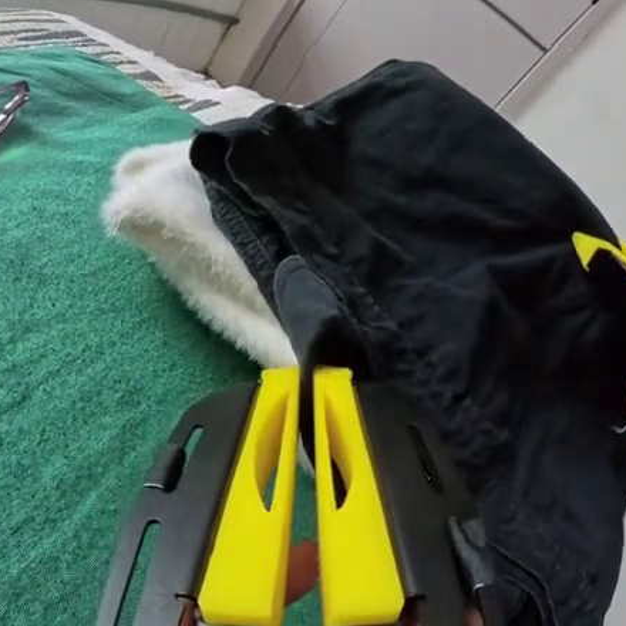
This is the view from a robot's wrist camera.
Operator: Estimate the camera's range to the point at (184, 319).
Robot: 241 millimetres
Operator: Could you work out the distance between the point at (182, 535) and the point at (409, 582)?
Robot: 44 millimetres
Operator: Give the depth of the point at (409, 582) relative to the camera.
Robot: 59 millimetres
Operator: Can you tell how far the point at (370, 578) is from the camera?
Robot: 61 millimetres
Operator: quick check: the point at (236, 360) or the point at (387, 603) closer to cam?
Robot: the point at (387, 603)
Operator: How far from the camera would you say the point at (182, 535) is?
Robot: 66 millimetres
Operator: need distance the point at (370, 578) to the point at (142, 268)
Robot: 239 millimetres
